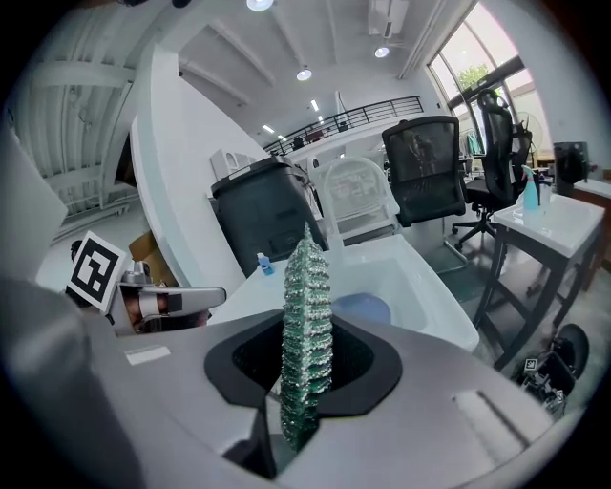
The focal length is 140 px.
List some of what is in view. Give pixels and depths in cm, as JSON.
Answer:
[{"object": "scrubber", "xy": [306, 334], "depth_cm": 6.6}, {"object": "plate", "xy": [363, 308], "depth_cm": 45.4}]

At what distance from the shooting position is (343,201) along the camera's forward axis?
87.9cm

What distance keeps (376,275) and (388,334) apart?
47.6 cm

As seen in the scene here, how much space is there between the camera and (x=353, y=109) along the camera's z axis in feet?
13.719

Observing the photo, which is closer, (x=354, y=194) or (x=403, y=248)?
(x=403, y=248)

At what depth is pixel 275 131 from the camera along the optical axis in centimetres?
493.4

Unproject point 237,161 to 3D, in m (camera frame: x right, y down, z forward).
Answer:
(-1.094, -1.224, 1.983)

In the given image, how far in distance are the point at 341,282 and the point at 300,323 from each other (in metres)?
0.490

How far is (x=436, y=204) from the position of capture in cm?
70.7

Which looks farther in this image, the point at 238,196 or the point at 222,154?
the point at 222,154

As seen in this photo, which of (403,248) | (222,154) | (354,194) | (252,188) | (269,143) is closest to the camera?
(403,248)

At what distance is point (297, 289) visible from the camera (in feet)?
0.260

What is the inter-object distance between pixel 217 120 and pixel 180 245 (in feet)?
9.160

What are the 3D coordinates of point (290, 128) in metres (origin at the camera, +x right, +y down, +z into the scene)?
(-0.628, -4.417, 4.878)

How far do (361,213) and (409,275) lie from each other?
0.637 m

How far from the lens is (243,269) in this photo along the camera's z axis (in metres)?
0.893

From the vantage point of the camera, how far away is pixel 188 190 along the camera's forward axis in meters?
0.601

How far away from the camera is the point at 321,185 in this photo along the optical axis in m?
0.803
